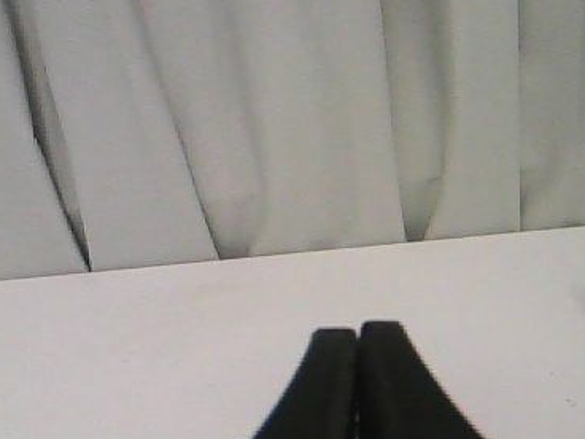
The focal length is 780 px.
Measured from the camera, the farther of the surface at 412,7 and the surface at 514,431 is the surface at 412,7.
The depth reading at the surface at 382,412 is 3.7 inches.
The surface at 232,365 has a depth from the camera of 23.0 inches.
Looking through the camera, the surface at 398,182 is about 26.3 inches away.
